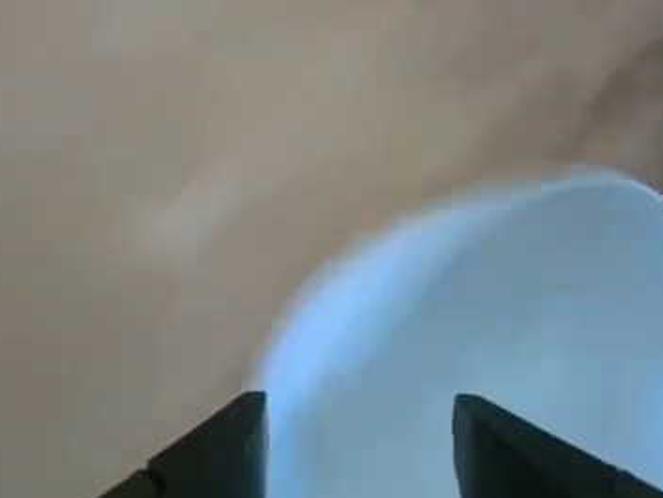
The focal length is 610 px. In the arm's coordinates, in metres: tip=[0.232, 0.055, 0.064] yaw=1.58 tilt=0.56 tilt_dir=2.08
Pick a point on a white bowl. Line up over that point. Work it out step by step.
White bowl: at (536, 298)
Going straight down, the gripper lands at: (225, 363)
Offset right in the image ≈ 0.084 m
Offset up in the image ≈ 0.017 m
Image right, in the arm's axes = (cos(yaw), sin(yaw)) = (cos(1.58), sin(1.58)) = (-0.009, 1.000)
Image up, in the arm's axes = (-sin(yaw), cos(yaw)) = (-1.000, -0.009)
Move = offset right × image right + offset up × image up = 0.084 × (-0.009, 1.000) + 0.017 × (-1.000, -0.009) = (-0.018, 0.084) m
Target = tip + move = (0.232, 0.055) + (-0.018, 0.084) = (0.214, 0.139) m
Length of the move = √((-0.018)² + 0.084²) = 0.086 m
Already lined up (within 0.02 m)? 0.086 ≥ 0.02, so no
